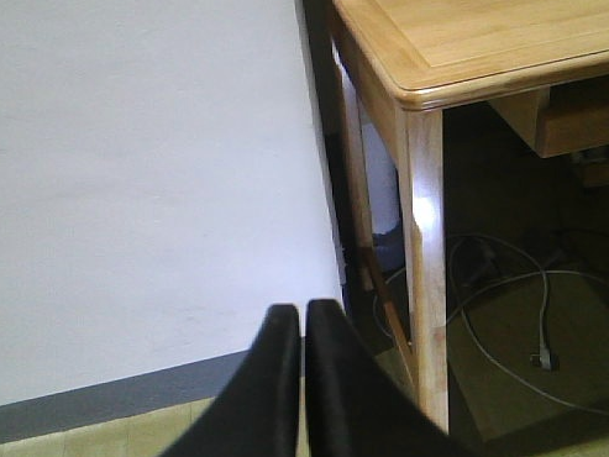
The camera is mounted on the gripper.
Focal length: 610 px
Question: I'd like the distance from the camera to pixel (17, 50). [centimetres] Tell me briefly.
Answer: 77.2 centimetres from the camera.

Question: How far is pixel (177, 304) from where the picture was taken, in centimetres? Answer in a sentence.
Answer: It's about 107.6 centimetres away.

Question: Report the depth value at pixel (297, 405). [centimetres] Answer in a sentence.
Answer: It's about 8.6 centimetres away.

